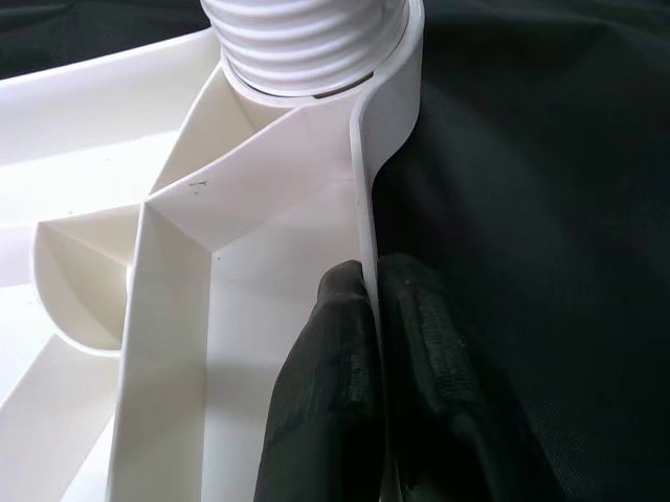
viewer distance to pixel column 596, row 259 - 128 mm
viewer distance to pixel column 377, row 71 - 119 mm
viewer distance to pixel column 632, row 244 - 126 mm
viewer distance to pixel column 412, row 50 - 124 mm
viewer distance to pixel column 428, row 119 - 163 mm
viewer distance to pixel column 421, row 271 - 78 mm
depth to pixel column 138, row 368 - 110 mm
